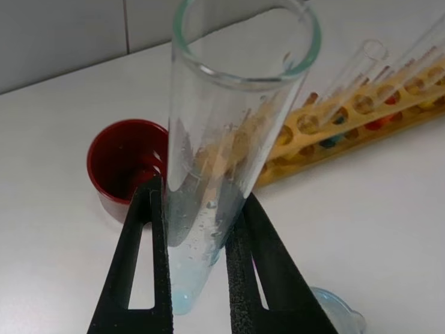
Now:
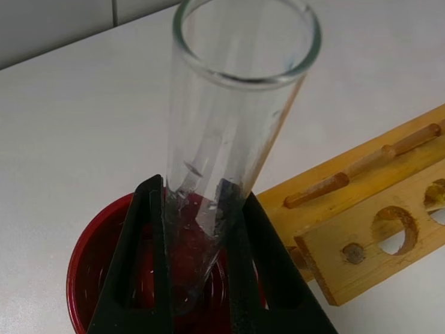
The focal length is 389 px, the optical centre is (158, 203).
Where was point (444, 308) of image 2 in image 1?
[317, 223]
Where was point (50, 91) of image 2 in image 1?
[87, 88]
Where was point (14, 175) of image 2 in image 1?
[63, 132]
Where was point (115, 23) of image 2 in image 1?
[128, 51]
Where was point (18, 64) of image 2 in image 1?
[71, 73]
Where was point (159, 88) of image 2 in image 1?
[151, 89]
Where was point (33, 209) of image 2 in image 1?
[73, 151]
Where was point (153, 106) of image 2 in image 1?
[146, 99]
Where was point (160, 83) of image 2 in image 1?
[152, 86]
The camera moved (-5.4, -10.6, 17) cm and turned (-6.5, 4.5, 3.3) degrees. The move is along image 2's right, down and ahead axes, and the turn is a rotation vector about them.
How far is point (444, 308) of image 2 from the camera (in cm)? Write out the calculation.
Match in image 1: (317, 223)
Lens distortion: small
With the camera's turn undone = (317, 223) rotated by (6.5, -4.5, -3.3) degrees = (282, 171)
Parallax in x = 282 - 444 = -162 px
Pixels from centre = 282 - 158 = 124 px
Depth = (focal length * move right - pixels from centre * move ahead) / parallax = (389 * (-5.4) - 124 * 17) / (-162) = (-2100.6 - 2108) / (-162) = -4208.6 / (-162) = 26.0 cm
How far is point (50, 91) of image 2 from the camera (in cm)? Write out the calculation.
Match in image 1: (87, 88)
Lens distortion: small
With the camera's turn undone = (87, 88) rotated by (6.5, -4.5, -3.3) degrees = (43, 41)
Parallax in y = 41 - 91 = -50 px
Pixels from centre = 41 - 203 = -162 px
Depth = (focal length * move down - pixels from centre * move ahead) / parallax = (389 * (-10.6) - (-162) * 17) / (-50) = (-4123.4 - (-2754)) / (-50) = -1369.4 / (-50) = 27.4 cm
